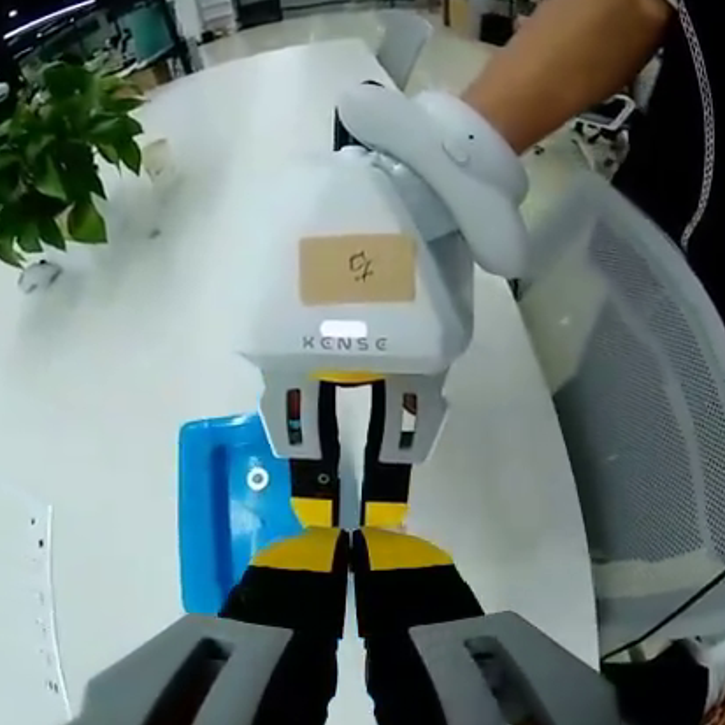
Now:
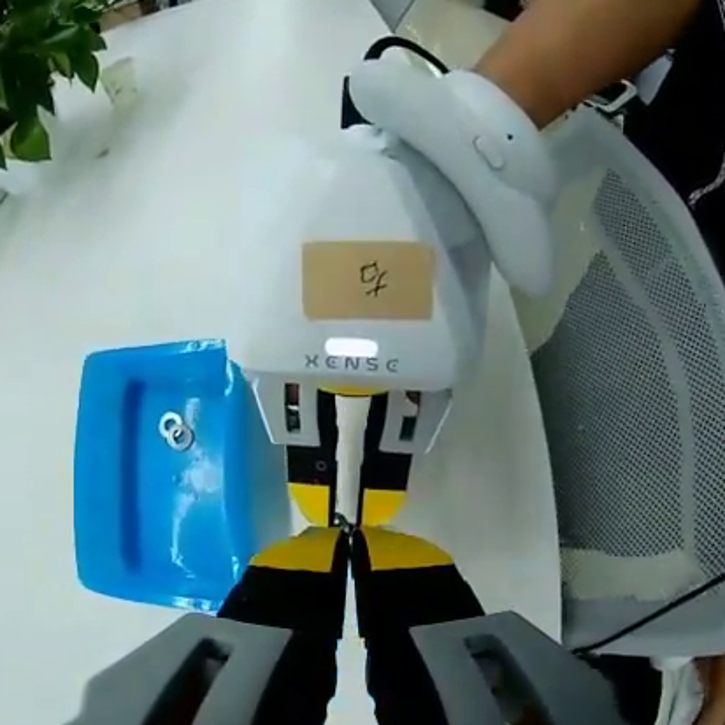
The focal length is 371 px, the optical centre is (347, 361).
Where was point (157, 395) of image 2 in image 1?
[240, 457]
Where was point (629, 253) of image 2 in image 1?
[631, 297]
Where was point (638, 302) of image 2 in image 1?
[642, 339]
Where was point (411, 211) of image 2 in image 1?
moved
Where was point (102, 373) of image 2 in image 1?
[193, 441]
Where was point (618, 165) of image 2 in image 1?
[611, 218]
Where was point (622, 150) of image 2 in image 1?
[612, 202]
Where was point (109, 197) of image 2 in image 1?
[169, 279]
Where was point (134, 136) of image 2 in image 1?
[181, 217]
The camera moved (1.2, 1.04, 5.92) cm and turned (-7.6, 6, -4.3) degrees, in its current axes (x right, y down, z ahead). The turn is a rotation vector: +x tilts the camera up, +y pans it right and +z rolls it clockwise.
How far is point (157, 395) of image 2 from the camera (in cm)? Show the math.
Match in image 1: (240, 457)
Lens distortion: too large to triangulate
Depth by eye: about 26.5 cm
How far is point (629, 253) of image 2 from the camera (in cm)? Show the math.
Match in image 1: (631, 297)
Lens distortion: too large to triangulate
Depth by eye: about 23.7 cm
